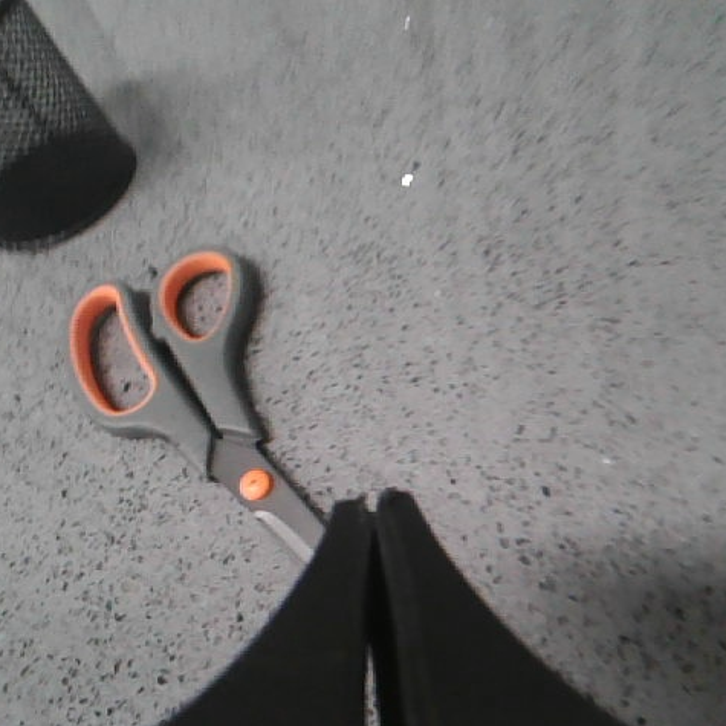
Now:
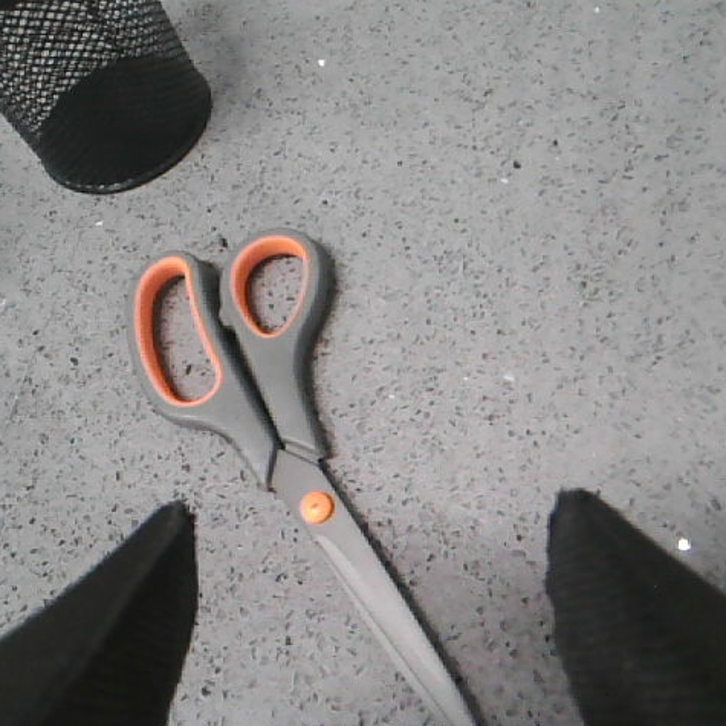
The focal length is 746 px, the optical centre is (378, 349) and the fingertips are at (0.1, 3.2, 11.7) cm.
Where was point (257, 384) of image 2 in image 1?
[190, 383]
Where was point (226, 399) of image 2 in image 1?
[162, 401]
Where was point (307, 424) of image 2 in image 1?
[242, 411]
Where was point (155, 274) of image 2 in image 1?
[87, 304]
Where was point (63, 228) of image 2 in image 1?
[2, 285]
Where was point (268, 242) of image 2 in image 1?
[192, 260]
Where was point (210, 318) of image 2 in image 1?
[142, 334]
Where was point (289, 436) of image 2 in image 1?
[224, 425]
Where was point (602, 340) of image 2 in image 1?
[510, 295]
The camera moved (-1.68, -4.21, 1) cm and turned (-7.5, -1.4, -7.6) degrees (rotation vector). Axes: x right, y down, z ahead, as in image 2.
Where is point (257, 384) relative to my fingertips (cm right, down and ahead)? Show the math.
Same point in image 1: (190, 383)
Lens distortion: small
With the camera's turn undone = (190, 383) rotated by (7.5, 1.4, 7.6) degrees = (212, 262)
Disparity in y = 262 - 384 = -122 px
Pixels from centre = 262 - 349 = -87 px
Depth = (focal length × move down - pixels from centre × move ahead) / disparity = (746 × (-4.21) - (-87) × 1) / (-122) = (-3140.66 - (-87)) / (-122) = -3053.66 / (-122) = 25.0 cm
Right of the camera = (x - centre x) × depth / focal length = (257 - 378) × 25.0 / 746 = -4.1 cm
Down from the camera = (y - centre y) × depth / focal length = (384 - 349) × 25.0 / 746 = 1.2 cm
From the fingertips = (right, down, depth) - fingertips = (-4.1, 1.2, 25.0) - (0.1, 3.2, 11.7) = (-4.2, -2.0, 13.3) cm
Between the fingers? no
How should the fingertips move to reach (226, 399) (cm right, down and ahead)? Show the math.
Same point in image 1: (162, 401)
Lens distortion: small
With the camera's turn undone = (162, 401) rotated by (7.5, 1.4, 7.6) degrees = (183, 276)
Disparity in y = 276 - 399 = -123 px
Pixels from centre = 276 - 349 = -73 px
Depth = (focal length × move down - pixels from centre × move ahead) / disparity = (746 × (-4.21) - (-73) × 1) / (-123) = (-3140.66 - (-73)) / (-123) = -3067.66 / (-123) = 24.9 cm
Right of the camera = (x - centre x) × depth / focal length = (226 - 378) × 24.9 / 746 = -5.1 cm
Down from the camera = (y - centre y) × depth / focal length = (399 - 349) × 24.9 / 746 = 1.7 cm
From the fingertips = (right, down, depth) - fingertips = (-5.1, 1.7, 24.9) - (0.1, 3.2, 11.7) = (-5.2, -1.5, 13.2) cm
Between the fingers? no
